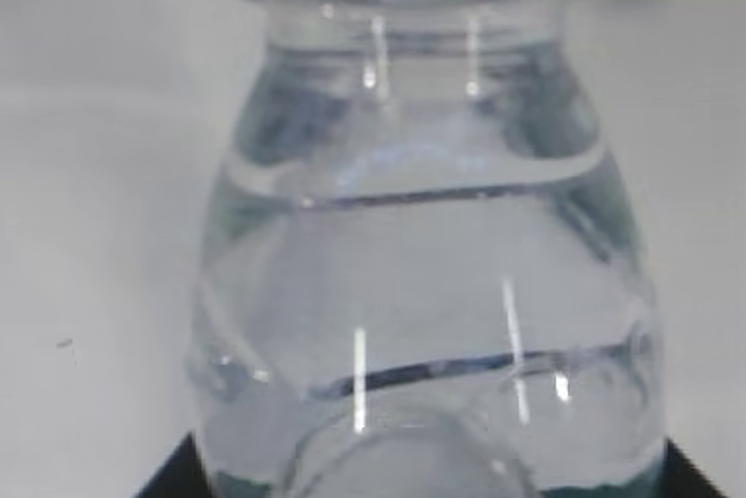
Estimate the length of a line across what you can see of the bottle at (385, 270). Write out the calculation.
Real span ≈ 9.4 cm
Edges: (200, 270), (645, 270)
Apparent span = 645 - 200 = 445 px
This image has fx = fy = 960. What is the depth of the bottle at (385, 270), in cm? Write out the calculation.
Depth = focal length * real span / apparent span = 960 * 9.4 / 445 = 20.3 cm
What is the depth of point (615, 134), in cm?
19.5
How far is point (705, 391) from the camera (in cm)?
20.9
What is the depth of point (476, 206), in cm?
20.4
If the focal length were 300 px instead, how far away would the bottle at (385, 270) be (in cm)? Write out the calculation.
Depth = focal length * real span / apparent span = 300 * 9.4 / 445 = 6.3 cm
